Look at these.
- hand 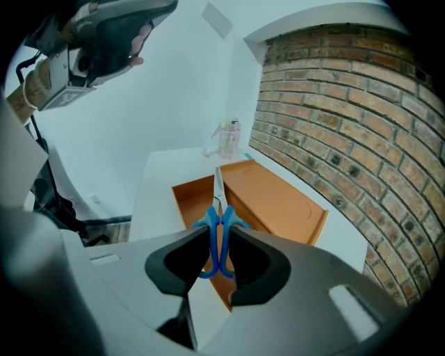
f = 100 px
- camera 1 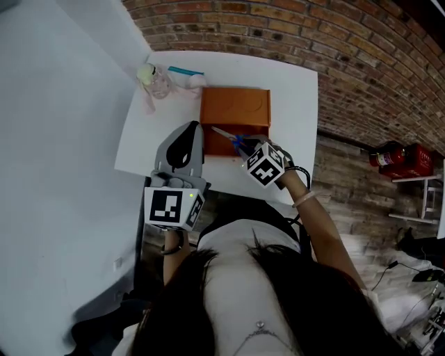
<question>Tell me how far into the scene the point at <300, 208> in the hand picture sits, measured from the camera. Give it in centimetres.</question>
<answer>Depth: 17.7 centimetres.</answer>
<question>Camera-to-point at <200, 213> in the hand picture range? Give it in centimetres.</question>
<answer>Roughly 22.9 centimetres from the viewpoint.</answer>
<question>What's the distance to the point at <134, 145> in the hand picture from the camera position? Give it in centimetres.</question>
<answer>Estimated at 46.9 centimetres.</answer>
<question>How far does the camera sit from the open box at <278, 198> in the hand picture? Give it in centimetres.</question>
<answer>20.3 centimetres from the camera.</answer>
